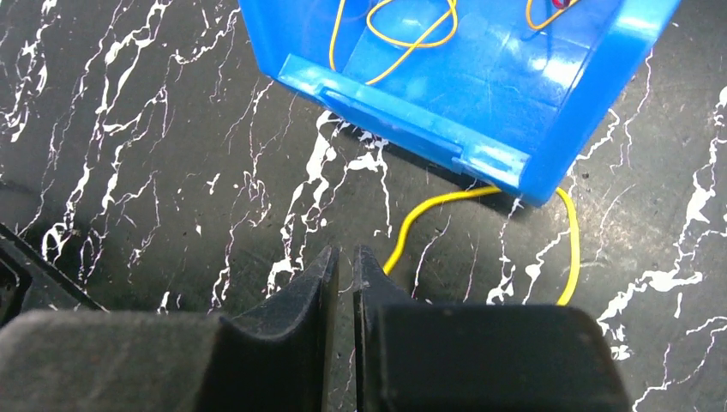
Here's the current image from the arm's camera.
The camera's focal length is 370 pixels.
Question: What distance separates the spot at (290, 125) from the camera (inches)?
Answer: About 9.8 inches from the camera.

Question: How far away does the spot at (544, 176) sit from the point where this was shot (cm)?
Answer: Estimated at 13.4 centimetres.

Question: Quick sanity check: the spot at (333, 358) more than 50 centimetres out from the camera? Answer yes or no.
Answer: no

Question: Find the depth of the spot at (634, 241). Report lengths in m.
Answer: Around 0.179 metres.

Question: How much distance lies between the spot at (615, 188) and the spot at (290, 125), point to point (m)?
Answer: Estimated: 0.192 metres.

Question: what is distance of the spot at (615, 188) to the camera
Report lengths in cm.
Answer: It's about 18.4 centimetres away.

